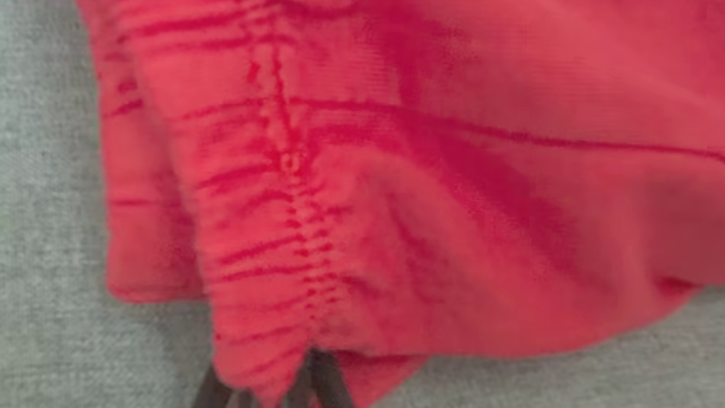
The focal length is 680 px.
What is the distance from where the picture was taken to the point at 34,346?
8.9cm

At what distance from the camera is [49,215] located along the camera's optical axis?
10.2cm

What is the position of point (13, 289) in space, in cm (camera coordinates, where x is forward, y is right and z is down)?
(9.3, -5.1, 1.2)

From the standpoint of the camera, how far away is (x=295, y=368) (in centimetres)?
8.4

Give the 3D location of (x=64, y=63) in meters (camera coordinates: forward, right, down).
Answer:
(0.121, -0.055, -0.026)

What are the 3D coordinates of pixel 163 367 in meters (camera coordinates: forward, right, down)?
(0.093, -0.029, 0.024)

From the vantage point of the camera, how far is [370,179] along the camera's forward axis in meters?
0.091

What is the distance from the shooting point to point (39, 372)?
0.088 meters

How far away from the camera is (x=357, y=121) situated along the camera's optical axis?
0.091 metres

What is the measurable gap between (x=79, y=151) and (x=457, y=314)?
0.067 m

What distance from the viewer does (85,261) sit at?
99mm

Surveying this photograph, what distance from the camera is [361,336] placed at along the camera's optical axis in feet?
0.297

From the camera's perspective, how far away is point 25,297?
0.305 ft
